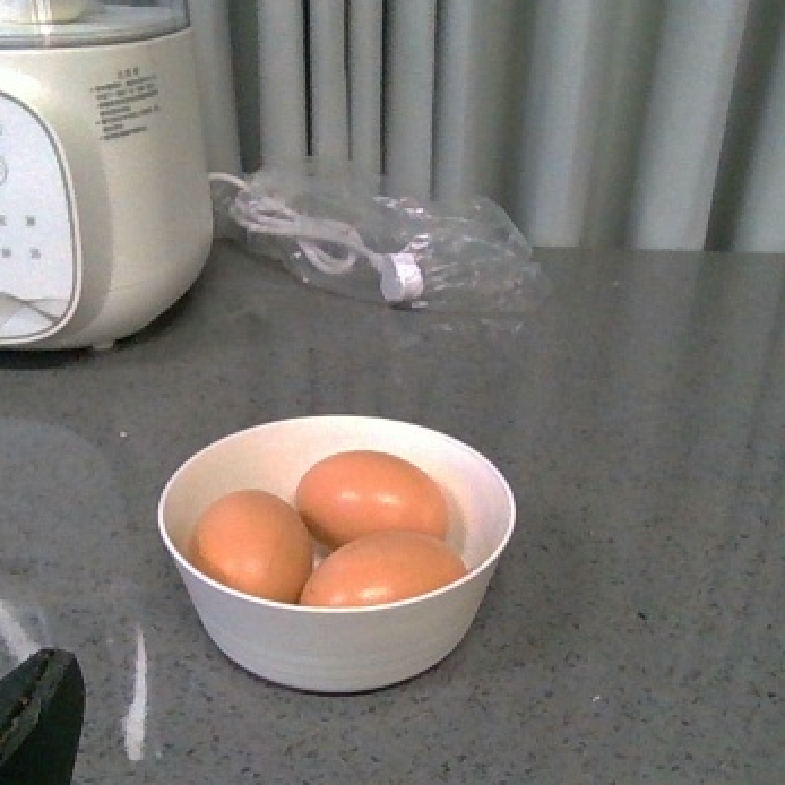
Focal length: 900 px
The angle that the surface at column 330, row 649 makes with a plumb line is 15°.
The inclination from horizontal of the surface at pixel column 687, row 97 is 87°.
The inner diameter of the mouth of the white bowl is 110 mm.
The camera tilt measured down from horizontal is 26°.
